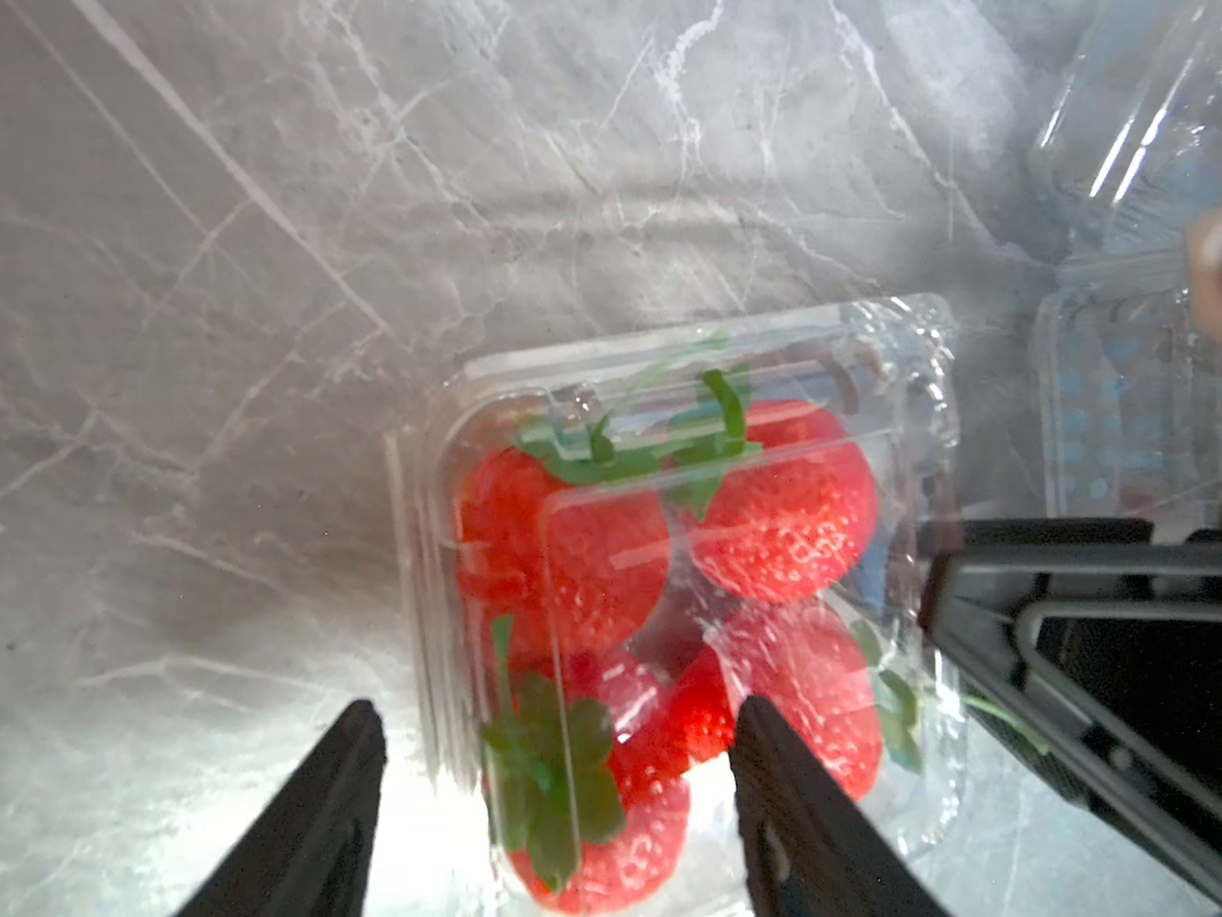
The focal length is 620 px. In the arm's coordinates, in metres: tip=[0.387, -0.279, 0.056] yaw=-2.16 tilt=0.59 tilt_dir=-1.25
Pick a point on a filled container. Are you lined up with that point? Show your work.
Filled container: pixel (914, 339)
Spot straight below the gripper: (566, 730)
Offset right in the picture ≈ 0.119 m
Offset up in the picture ≈ 0.061 m
Picture right, in the arm's axes = (cos(yaw), sin(yaw)) = (cos(-2.16), sin(-2.16)) = (-0.556, -0.831)
Picture up, in the arm's axes = (-sin(yaw), cos(yaw)) = (0.831, -0.556)
Move = offset right × picture right + offset up × picture up = 0.119 × (-0.556, -0.831) + 0.061 × (0.831, -0.556) = (-0.015, -0.133) m
New position = tip + move = (0.387, -0.279) + (-0.015, -0.133) = (0.372, -0.412) m
Distance to move = √((-0.015)² + (-0.133)²) = 0.134 m
Lined up (within 0.02 m)? 0.134 ≥ 0.02, so no
